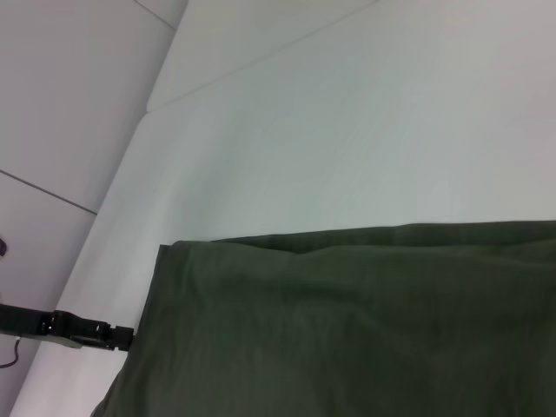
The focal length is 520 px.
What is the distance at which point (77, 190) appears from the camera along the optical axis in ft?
3.04

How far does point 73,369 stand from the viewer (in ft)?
2.31

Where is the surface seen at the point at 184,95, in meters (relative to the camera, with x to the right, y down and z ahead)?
(-0.157, -0.183, 0.841)

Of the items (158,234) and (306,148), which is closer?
(306,148)

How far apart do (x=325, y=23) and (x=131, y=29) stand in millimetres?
542

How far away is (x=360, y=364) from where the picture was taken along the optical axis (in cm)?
32.7

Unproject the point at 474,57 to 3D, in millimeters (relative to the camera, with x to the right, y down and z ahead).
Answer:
(140, -112, 389)

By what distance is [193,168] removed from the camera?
2.269 ft

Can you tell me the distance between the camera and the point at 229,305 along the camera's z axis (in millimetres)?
465

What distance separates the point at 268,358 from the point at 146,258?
330mm

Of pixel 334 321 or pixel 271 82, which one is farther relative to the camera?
pixel 271 82

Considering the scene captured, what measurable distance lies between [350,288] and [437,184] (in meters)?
0.09

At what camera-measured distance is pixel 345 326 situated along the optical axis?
348mm

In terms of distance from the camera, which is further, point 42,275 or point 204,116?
point 42,275

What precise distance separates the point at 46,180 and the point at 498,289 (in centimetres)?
80.6

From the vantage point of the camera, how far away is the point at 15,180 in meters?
0.87

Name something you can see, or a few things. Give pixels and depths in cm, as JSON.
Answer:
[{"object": "shirt", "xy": [347, 321], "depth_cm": 34.7}]

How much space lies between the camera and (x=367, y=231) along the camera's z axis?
37.7cm
